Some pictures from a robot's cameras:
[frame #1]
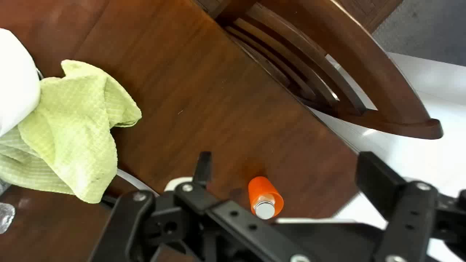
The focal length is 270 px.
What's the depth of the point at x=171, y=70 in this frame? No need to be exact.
54 cm.
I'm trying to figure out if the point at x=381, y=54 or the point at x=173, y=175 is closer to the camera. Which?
The point at x=381, y=54.
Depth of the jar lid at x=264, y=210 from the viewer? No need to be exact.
59 cm.
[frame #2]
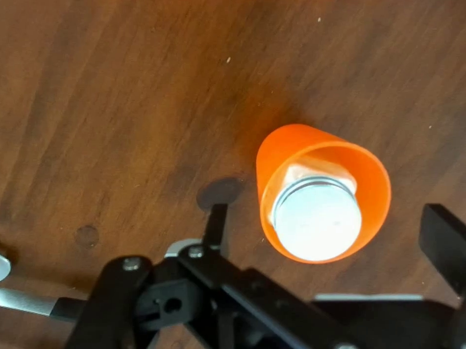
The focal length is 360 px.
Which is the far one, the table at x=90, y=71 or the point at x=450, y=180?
The point at x=450, y=180.
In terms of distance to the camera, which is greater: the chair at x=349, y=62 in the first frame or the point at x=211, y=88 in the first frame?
The point at x=211, y=88 in the first frame.
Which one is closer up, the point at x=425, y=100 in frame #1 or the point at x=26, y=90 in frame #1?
The point at x=26, y=90 in frame #1.
